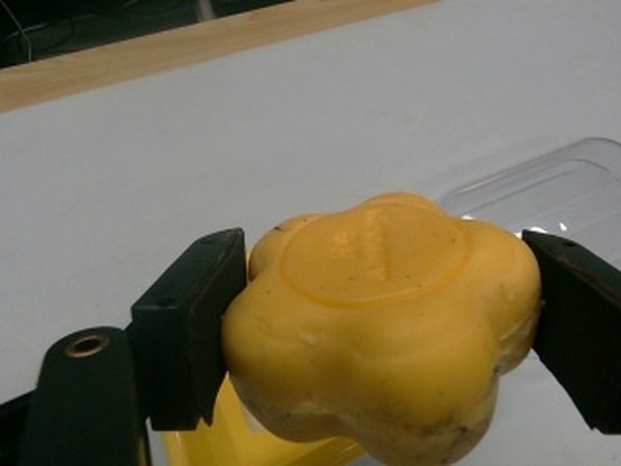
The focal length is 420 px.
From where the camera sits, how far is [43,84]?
341mm

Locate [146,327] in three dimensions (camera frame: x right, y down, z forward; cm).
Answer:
(-2.6, 1.5, 6.8)

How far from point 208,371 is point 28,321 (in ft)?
0.604

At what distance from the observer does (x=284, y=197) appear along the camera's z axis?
9.83 inches

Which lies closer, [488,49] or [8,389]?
[8,389]

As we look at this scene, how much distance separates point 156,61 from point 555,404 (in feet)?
1.172

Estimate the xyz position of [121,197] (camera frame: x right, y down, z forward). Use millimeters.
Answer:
(-110, -21, 255)

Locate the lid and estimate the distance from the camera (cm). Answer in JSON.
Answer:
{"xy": [608, 208], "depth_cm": 23.3}

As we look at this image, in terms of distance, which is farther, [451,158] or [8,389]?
[451,158]

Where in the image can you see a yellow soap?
(385,321)

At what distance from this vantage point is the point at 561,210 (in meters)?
0.234

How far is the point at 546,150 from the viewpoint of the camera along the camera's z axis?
0.261 meters

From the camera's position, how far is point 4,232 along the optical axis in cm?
24.5

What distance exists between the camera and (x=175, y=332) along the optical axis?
2.65 inches

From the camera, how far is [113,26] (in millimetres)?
1444

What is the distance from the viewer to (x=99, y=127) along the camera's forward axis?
290mm

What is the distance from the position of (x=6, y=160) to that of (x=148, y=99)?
9.4 centimetres

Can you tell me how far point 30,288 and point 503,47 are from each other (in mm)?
360

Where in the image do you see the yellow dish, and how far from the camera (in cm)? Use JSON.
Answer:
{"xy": [249, 447], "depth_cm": 16.3}

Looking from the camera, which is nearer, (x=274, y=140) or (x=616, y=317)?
(x=616, y=317)
